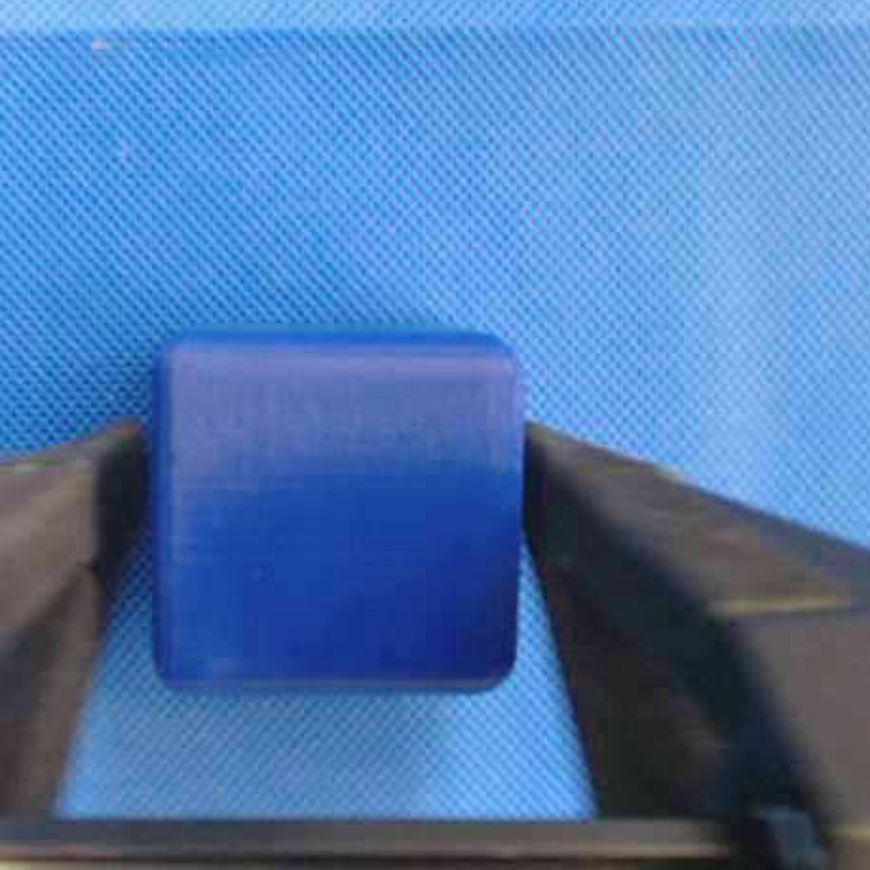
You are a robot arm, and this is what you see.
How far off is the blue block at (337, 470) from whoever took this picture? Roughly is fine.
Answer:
13 centimetres.
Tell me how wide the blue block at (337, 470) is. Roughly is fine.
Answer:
4 centimetres.
